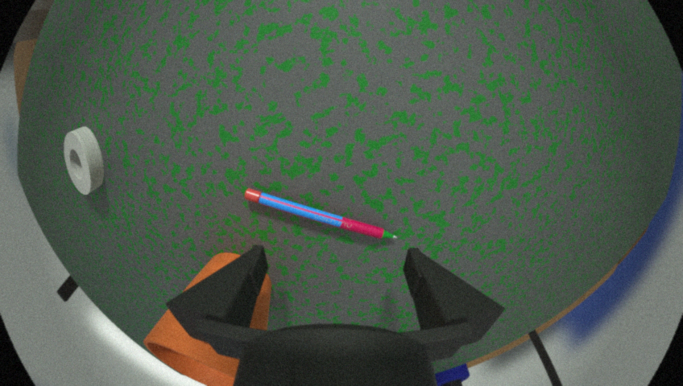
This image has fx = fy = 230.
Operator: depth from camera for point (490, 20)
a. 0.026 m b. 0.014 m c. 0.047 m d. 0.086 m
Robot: d
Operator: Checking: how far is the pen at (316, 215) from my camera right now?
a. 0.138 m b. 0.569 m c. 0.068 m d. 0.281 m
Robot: a
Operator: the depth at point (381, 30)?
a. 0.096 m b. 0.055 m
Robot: a
